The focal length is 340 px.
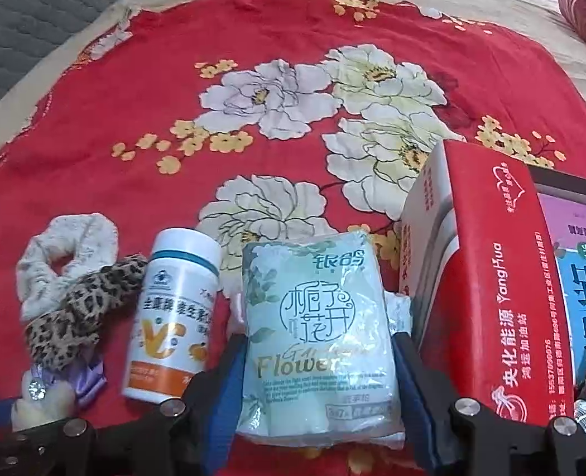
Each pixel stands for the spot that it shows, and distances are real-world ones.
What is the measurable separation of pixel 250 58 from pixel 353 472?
45.8cm

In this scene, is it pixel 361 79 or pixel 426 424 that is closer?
pixel 426 424

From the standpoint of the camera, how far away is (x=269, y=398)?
9.9 centimetres

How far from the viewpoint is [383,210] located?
0.840 ft

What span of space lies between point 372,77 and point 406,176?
0.171 m

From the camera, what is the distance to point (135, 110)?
1.183 feet

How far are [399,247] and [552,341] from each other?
134 mm

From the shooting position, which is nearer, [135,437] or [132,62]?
[135,437]

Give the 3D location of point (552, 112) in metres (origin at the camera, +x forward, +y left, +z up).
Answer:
(0.345, -0.347, 0.178)

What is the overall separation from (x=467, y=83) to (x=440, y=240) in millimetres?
329

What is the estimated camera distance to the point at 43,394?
0.500 ft

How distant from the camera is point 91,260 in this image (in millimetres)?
228

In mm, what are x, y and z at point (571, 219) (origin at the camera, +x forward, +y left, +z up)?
(244, -260, 21)

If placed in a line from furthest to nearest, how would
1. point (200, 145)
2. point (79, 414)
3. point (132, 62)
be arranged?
point (132, 62) → point (200, 145) → point (79, 414)

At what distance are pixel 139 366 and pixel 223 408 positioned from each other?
0.109m

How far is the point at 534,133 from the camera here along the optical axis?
1.044ft

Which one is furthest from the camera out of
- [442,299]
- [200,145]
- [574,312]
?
[200,145]

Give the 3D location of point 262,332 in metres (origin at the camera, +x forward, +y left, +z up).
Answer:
(0.109, 0.010, -0.031)

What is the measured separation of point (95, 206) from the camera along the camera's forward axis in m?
0.274

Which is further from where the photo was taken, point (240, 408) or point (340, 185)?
point (340, 185)

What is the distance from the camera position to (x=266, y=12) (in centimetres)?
48.6

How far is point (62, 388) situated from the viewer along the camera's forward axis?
0.159 meters
